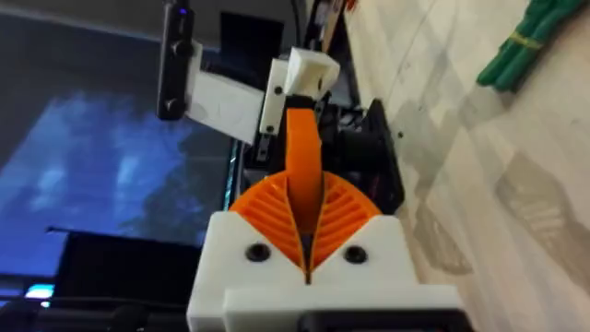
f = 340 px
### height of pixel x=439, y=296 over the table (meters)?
0.156

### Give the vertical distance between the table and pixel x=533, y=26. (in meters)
0.018

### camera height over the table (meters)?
0.209

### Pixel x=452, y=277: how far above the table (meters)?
0.000

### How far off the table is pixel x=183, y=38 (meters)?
0.288

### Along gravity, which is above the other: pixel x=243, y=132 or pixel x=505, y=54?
pixel x=243, y=132

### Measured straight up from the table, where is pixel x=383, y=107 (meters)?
0.000

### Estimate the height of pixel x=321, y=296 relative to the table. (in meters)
0.184

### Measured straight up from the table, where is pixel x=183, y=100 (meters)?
0.282

